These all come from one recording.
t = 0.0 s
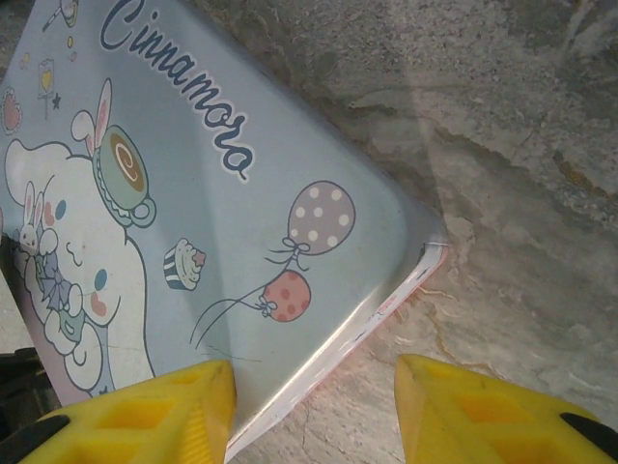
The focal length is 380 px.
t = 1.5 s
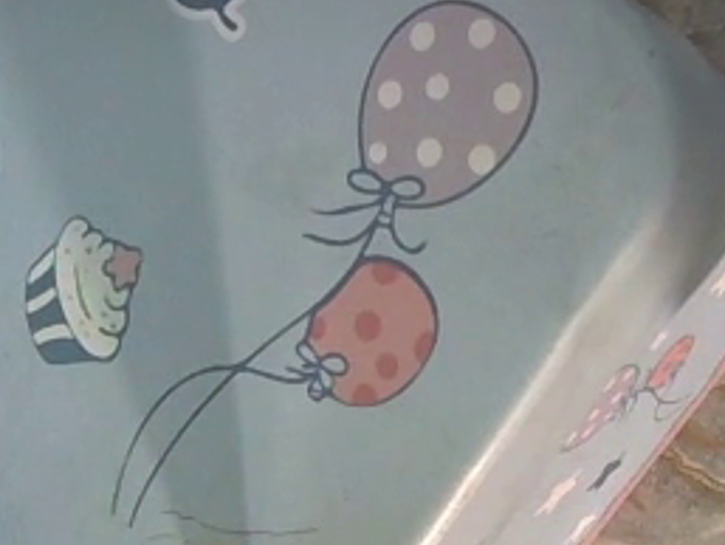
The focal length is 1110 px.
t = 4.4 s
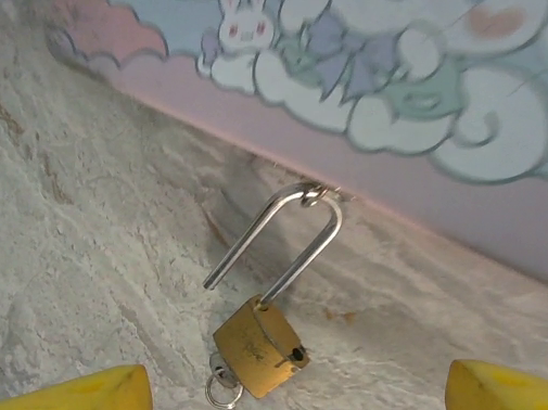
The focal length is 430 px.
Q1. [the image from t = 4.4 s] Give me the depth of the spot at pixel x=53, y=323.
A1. 20.6 centimetres

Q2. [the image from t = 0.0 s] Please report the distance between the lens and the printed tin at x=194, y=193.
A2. 10.5 centimetres

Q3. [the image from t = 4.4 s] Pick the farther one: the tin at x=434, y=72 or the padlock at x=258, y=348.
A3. the padlock

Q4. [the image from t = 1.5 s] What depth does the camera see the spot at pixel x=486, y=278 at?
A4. 8.8 centimetres

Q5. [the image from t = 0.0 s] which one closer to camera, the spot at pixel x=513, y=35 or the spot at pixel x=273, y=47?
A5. the spot at pixel x=513, y=35

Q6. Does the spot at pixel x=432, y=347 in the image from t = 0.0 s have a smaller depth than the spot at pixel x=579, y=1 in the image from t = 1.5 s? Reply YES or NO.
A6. NO

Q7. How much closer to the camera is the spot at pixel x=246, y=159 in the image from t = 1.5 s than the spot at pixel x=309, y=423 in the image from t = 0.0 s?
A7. 6.5 centimetres

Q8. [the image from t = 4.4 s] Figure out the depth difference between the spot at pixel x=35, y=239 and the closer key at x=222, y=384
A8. 5.1 centimetres

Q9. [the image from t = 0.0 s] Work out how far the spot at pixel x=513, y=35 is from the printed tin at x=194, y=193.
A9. 12.4 centimetres

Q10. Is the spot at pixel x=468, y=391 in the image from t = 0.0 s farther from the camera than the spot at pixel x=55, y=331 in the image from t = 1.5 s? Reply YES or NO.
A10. NO

